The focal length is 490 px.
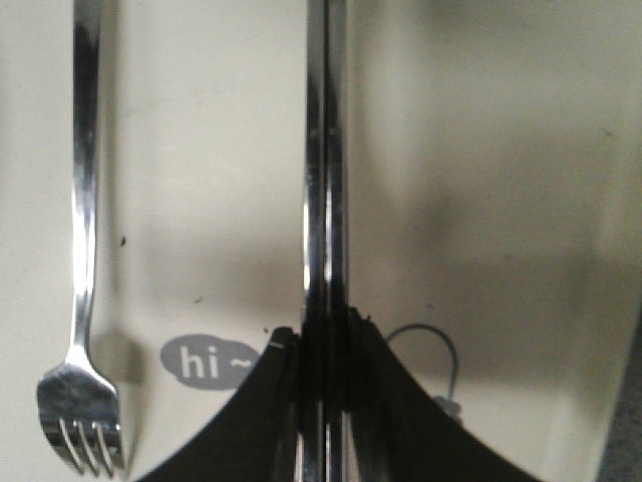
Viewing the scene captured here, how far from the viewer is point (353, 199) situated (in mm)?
139

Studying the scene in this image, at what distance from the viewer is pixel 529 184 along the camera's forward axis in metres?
0.136

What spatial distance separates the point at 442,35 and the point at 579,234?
0.216 ft

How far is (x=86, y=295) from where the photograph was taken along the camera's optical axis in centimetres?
14.5

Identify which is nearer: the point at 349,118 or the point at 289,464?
the point at 289,464

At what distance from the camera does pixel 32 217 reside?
14.5 cm

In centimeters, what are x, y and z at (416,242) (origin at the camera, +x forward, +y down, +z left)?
(14.1, 0.4, -2.8)

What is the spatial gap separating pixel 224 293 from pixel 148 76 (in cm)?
6.4

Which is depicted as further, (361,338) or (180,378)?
(180,378)

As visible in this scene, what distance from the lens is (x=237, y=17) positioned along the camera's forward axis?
0.131 m

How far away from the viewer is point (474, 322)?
14.5 cm

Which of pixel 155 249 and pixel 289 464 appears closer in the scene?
pixel 289 464

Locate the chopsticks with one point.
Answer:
(323,181)

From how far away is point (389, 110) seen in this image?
13.4cm

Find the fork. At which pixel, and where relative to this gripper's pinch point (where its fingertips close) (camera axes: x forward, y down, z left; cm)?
(85, 201), offset (2.5, -4.0, 6.9)

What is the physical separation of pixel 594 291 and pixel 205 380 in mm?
117

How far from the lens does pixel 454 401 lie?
5.91 inches

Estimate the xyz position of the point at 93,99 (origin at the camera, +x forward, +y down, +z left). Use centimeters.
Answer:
(13.4, -3.5, 6.0)
